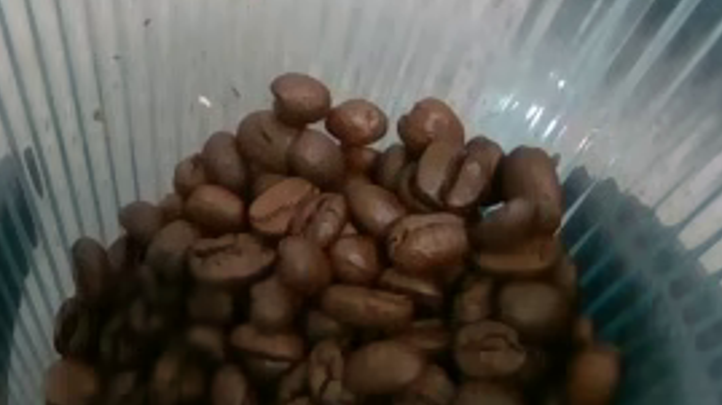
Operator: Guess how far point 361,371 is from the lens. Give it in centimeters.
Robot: 10.7 centimeters.
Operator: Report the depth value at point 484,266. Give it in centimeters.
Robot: 11.5 centimeters.
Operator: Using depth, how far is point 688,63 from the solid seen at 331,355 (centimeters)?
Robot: 7.1 centimeters.
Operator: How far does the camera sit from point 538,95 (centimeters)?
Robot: 15.4 centimeters.
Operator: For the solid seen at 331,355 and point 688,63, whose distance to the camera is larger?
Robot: Point 688,63.
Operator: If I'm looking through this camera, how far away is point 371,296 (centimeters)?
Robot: 11.2 centimeters.
